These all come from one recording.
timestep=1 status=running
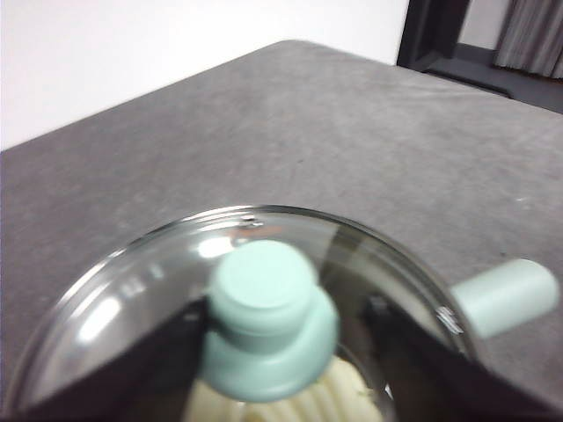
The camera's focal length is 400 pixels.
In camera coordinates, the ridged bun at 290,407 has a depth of 15 cm.
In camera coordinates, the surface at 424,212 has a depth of 43 cm.
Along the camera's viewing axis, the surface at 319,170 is 48 cm out.
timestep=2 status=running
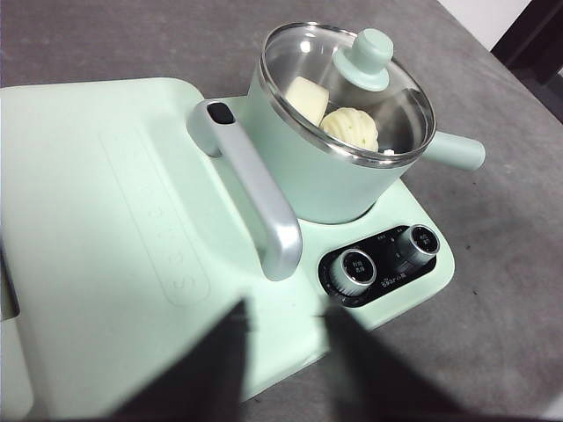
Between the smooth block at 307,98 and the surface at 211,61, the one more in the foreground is the smooth block at 307,98.
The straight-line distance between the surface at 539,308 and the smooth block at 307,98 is 37 cm.
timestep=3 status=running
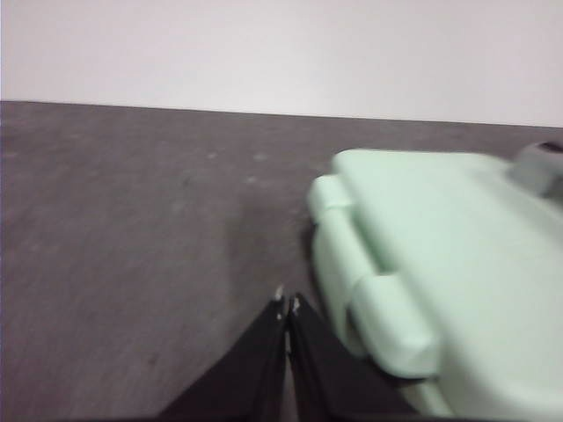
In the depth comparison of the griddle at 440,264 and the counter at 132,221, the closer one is the griddle.
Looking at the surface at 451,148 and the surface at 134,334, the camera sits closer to the surface at 134,334.
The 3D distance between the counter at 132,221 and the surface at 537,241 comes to 33 cm.
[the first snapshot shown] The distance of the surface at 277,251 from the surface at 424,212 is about 34 cm.
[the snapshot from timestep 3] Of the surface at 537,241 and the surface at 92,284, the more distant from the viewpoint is the surface at 92,284.
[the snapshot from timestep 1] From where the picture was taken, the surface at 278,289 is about 11 cm away.
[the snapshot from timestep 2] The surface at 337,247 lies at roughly 34 cm from the camera.
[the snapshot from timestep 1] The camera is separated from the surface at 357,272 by 19 cm.
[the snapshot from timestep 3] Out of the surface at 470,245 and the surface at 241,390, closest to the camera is the surface at 241,390.
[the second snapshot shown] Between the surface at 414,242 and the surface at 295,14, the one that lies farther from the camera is the surface at 295,14.
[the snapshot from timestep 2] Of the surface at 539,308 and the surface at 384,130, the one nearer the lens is the surface at 384,130.
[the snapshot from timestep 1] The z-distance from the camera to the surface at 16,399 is 12 cm.
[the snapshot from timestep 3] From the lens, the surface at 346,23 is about 66 cm away.
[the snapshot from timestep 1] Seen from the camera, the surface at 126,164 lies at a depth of 46 cm.
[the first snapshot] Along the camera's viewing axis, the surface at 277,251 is 12 cm out.
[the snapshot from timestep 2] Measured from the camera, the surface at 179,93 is 34 cm away.
